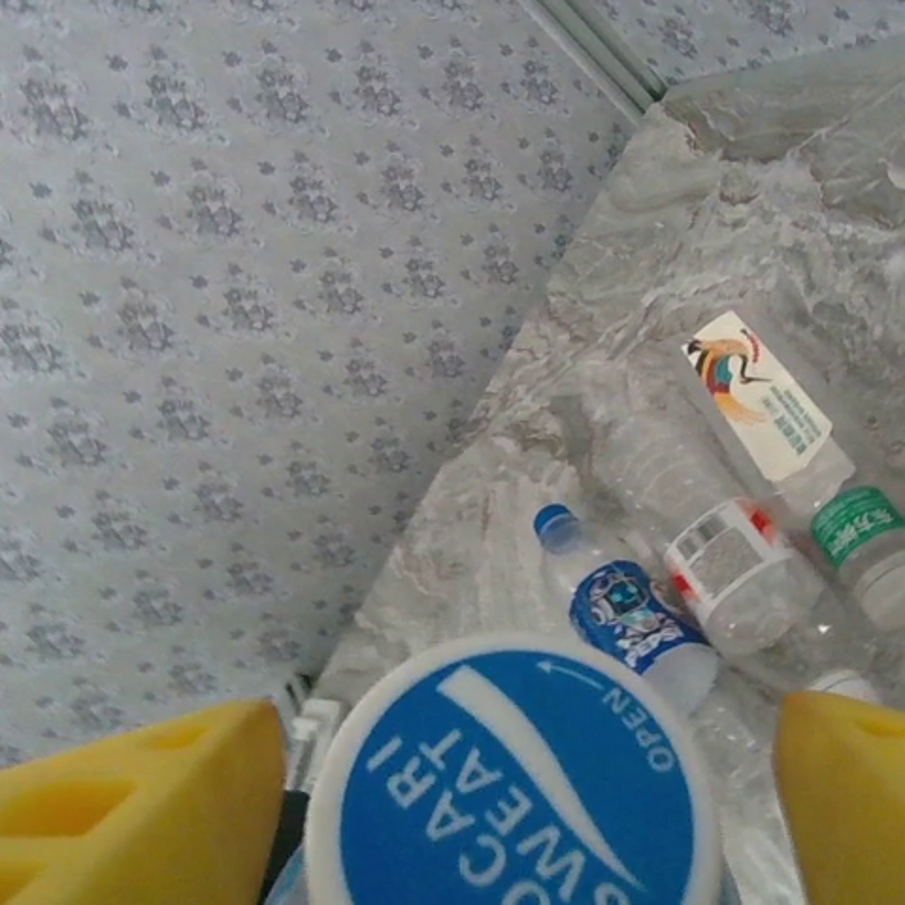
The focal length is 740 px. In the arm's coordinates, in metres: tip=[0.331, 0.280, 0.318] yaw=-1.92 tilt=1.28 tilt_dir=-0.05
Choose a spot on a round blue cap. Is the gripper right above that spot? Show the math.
Round blue cap: at (511, 783)
Where the gripper would land: right of the image
Gap right in the image ~ 0.001 m
Gap up in the image ~ -0.007 m
Image right, in the arm's axes = (cos(yaw), sin(yaw)) = (cos(-1.92), sin(-1.92)) = (-0.342, -0.940)
Image up, in the arm's axes = (-sin(yaw), cos(yaw)) = (0.940, -0.342)
Move = gap right * image right + gap up * image up = 0.001 * (-0.342, -0.940) + (-0.007) * (0.940, -0.342) = (-0.007, 0.001) m
New position = tip + move = (0.331, 0.280) + (-0.007, 0.001) = (0.324, 0.281) m
Distance to move = sqrt((-0.007)**2 + 0.001**2) = 0.007 m
Lined up (within 0.02 m)? 0.007 < 0.02, so yes
